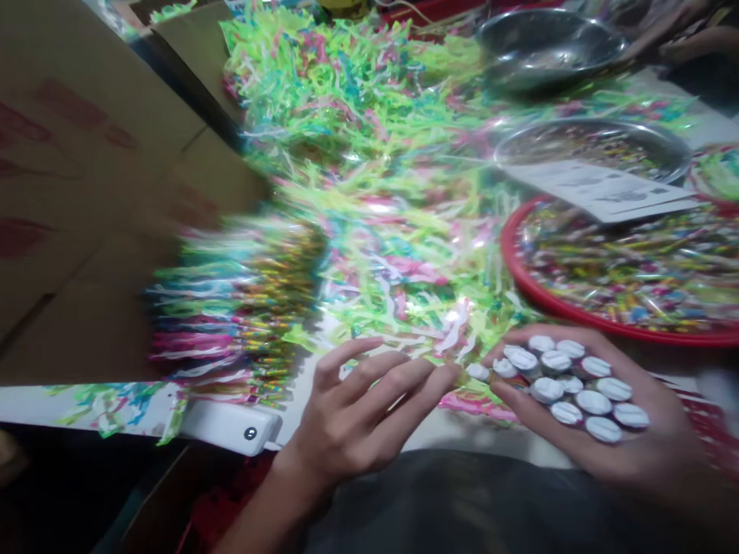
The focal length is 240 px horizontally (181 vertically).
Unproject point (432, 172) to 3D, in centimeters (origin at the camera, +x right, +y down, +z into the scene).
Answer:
(14.2, -30.7, 53.9)

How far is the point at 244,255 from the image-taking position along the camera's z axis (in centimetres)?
45.1

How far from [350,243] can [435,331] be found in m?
0.299

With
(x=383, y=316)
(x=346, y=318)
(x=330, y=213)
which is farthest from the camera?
(x=330, y=213)

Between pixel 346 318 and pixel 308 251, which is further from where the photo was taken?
pixel 308 251

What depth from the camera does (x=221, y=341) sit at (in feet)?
1.330

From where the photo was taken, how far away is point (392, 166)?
606mm

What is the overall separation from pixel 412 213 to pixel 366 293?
26.8 cm

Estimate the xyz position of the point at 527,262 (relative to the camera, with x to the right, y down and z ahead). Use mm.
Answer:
(253, -30, 375)

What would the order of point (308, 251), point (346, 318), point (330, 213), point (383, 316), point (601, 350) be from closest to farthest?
1. point (601, 350)
2. point (383, 316)
3. point (346, 318)
4. point (308, 251)
5. point (330, 213)

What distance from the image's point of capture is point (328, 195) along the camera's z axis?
63.9 centimetres

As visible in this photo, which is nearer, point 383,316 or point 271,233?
point 383,316

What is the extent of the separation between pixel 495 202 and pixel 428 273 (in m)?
0.266

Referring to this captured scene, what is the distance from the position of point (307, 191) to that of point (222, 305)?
43.5 cm

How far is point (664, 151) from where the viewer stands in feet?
1.458

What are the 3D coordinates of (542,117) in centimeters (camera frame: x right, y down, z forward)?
(45.5, -55.5, 61.9)

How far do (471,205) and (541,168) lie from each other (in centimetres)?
17.4

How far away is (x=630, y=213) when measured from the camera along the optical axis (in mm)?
329

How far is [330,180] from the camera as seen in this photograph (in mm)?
699

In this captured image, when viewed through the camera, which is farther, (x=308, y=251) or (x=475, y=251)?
(x=308, y=251)

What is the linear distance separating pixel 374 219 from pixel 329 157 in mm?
319

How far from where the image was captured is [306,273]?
52.0cm

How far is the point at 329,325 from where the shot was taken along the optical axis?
481 millimetres
